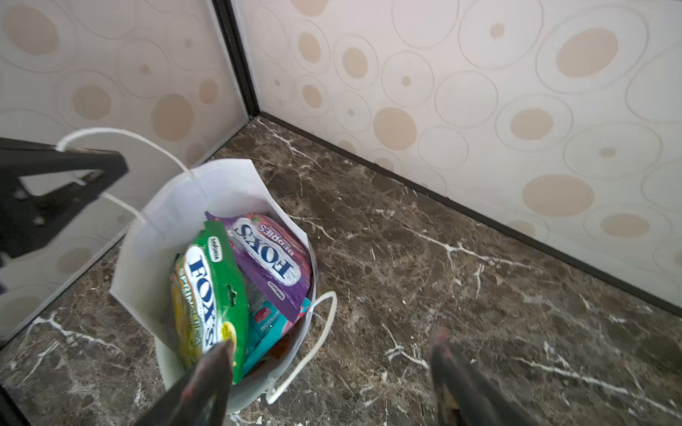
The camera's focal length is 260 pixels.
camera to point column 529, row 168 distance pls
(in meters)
Approximately 0.502 meters.
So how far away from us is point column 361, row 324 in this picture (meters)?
0.474 meters or so.
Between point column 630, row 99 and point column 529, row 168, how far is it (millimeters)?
I get 159 millimeters.
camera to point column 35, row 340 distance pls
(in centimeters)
I'd estimate 43.5 centimeters.
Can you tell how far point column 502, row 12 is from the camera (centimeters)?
Maybe 36.0 centimeters.
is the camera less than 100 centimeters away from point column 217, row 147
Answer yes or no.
yes
